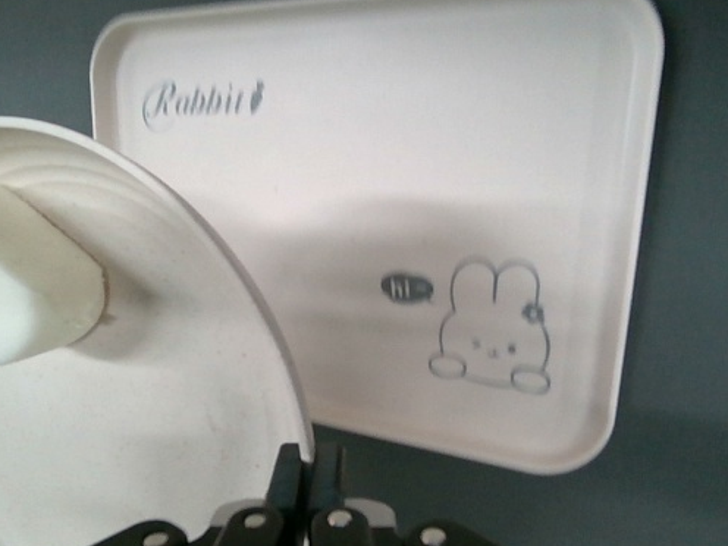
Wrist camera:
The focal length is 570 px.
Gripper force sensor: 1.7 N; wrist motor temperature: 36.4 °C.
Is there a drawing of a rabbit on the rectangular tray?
Yes, there is.
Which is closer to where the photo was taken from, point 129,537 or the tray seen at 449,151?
Point 129,537
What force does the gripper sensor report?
It reports 1.7 N.
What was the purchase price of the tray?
The photo cannot show its price.
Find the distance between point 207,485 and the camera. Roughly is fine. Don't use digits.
Seven inches
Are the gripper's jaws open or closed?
The gripper's jaws appear to be closed or very nearly closed.
